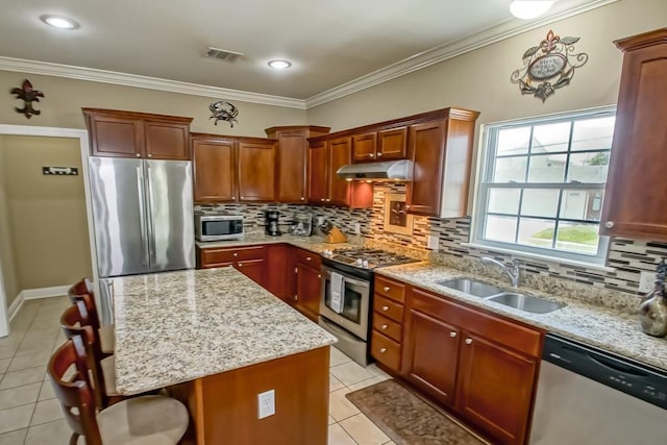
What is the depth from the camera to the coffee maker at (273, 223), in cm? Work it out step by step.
Edge pixels: (271, 209), (273, 236)
Actual span across the view ≈ 36.6 cm
Span in the image = sqrt((273 - 271)^2 + (236 - 209)^2) = 27 px
Focal length ≈ 340 px
Depth = focal length * actual span / span in the image = 340 * 36.6 / 27 = 460.9 cm
